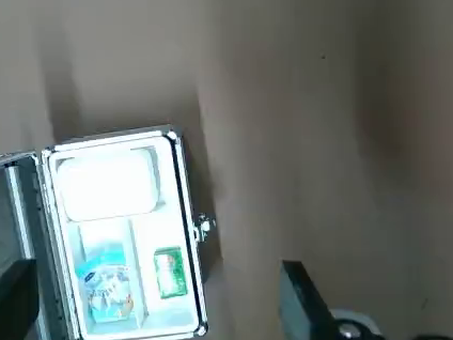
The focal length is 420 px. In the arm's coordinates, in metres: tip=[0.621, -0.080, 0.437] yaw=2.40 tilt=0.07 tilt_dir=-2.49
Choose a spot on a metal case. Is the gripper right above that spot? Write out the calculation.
Metal case: pixel (33, 190)
Where the gripper would land: (177, 160)
Offset right in the image ≈ -0.169 m
Offset up in the image ≈ -0.035 m
Image right, in the arm's axes = (cos(yaw), sin(yaw)) = (cos(2.40), sin(2.40)) = (-0.737, 0.675)
Image up, in the arm's axes = (-sin(yaw), cos(yaw)) = (-0.675, -0.737)
Move = offset right * image right + offset up * image up = -0.169 * (-0.737, 0.675) + (-0.035) * (-0.675, -0.737) = (0.148, -0.088) m
Goal = tip + move = (0.621, -0.080) + (0.148, -0.088) = (0.769, -0.168) m
Length of the move = sqrt(0.148^2 + (-0.088)^2) = 0.172 m
Lined up (within 0.02 m)? 0.172 >= 0.02, so no
